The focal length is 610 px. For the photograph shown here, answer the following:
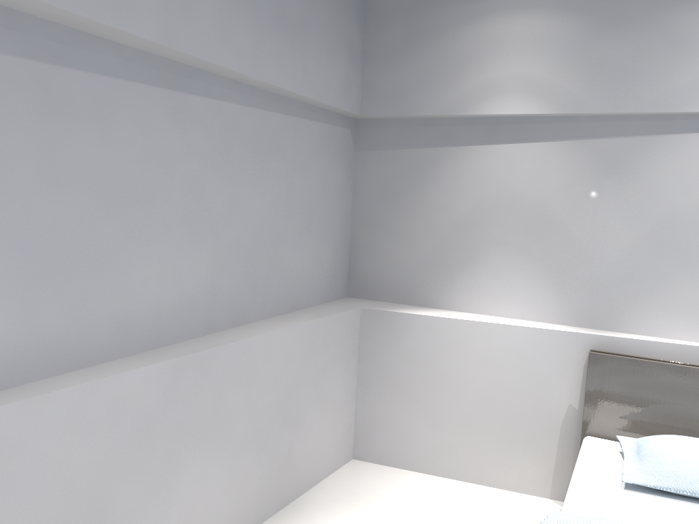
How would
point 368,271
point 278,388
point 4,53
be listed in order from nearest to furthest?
point 4,53
point 278,388
point 368,271

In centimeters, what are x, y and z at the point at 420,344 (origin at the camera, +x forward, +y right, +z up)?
(335, 39, -46)

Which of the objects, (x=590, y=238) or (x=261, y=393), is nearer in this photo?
(x=261, y=393)

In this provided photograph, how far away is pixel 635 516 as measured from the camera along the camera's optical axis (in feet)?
7.17

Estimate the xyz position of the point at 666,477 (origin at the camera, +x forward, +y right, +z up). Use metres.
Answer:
(2.35, 1.23, -0.84)

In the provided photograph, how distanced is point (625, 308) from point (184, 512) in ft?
7.54

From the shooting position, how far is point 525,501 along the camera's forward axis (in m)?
3.14

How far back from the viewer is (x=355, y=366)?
3.47m

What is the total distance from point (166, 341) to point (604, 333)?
6.99ft

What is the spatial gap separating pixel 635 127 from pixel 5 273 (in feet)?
9.24

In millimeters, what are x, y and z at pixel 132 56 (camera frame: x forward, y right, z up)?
(2109, -755, 717)

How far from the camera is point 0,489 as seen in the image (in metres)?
1.68

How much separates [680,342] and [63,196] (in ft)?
9.13

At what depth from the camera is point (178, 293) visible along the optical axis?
2423mm

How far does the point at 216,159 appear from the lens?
2.55 metres

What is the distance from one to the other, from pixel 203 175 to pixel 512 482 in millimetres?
2251

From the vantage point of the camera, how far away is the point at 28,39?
1759 millimetres

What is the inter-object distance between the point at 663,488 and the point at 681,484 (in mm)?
69

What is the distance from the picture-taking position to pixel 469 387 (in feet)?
10.7

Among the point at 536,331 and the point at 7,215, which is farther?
the point at 536,331

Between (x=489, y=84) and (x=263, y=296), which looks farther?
(x=489, y=84)

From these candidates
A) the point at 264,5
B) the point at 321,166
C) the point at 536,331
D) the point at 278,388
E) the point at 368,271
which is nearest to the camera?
the point at 264,5

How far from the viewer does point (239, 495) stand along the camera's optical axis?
8.63 feet
